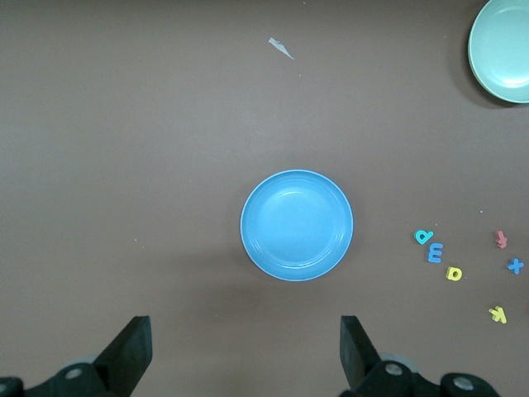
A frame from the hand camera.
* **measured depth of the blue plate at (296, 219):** 58 cm.
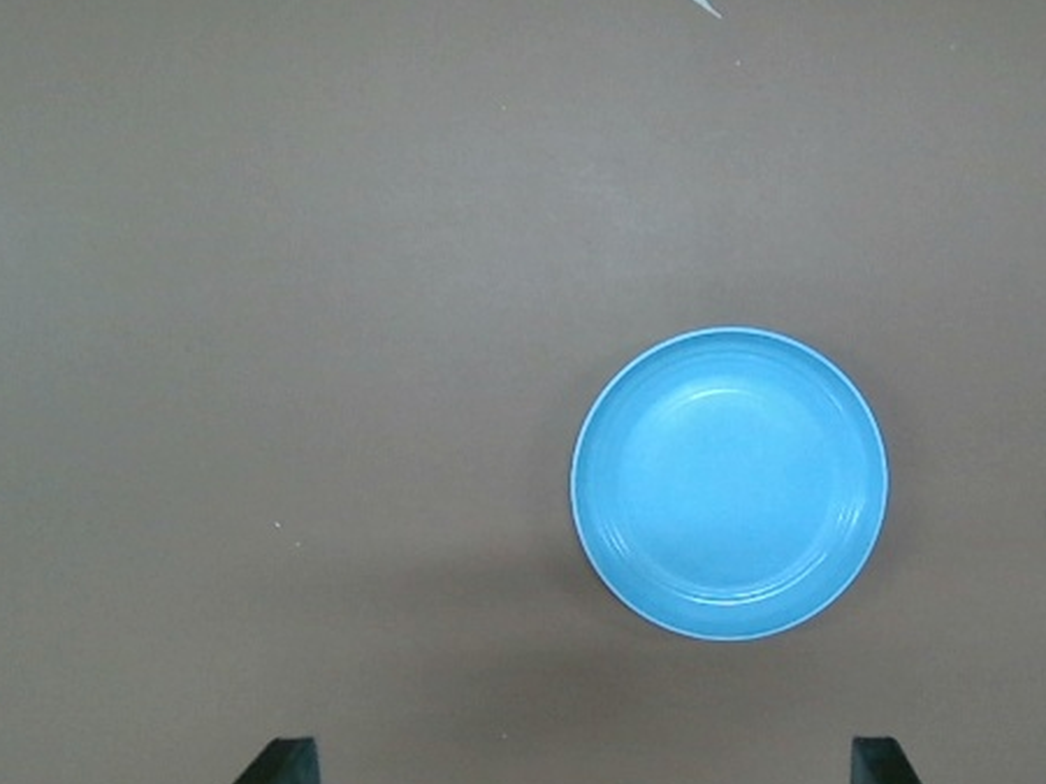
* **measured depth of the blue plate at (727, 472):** 58 cm.
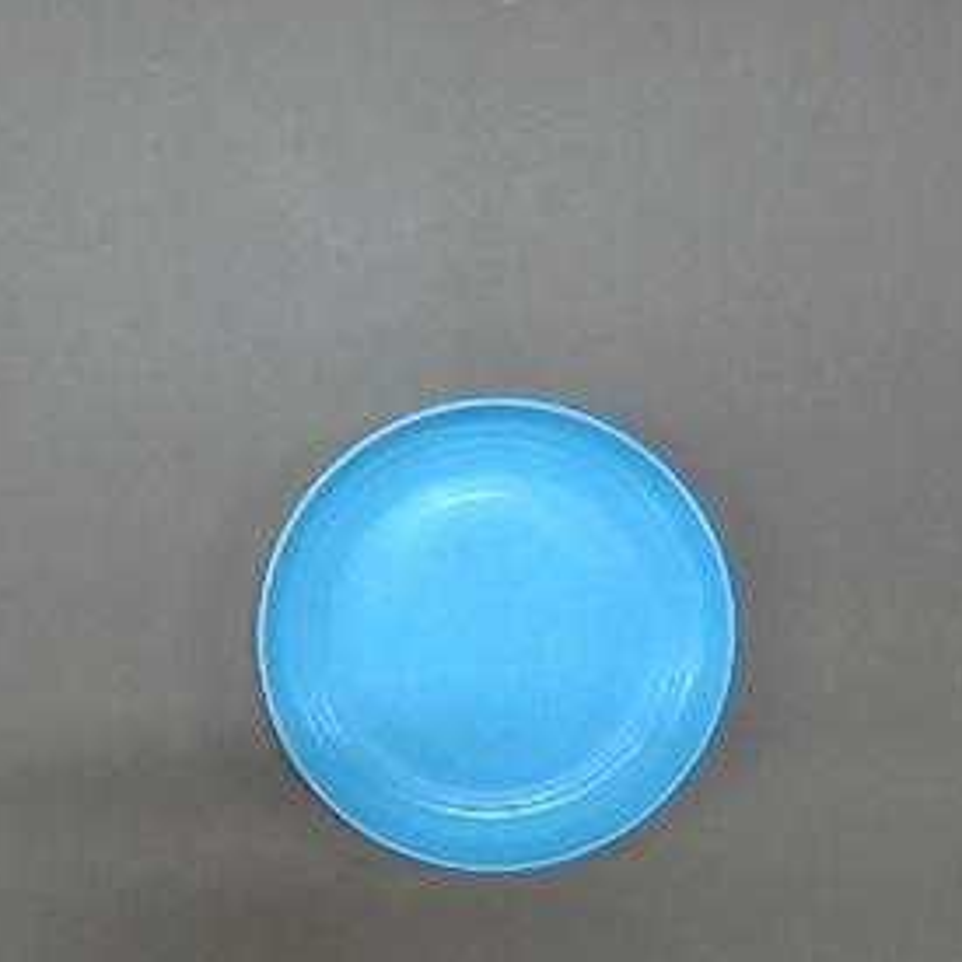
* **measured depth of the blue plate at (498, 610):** 58 cm.
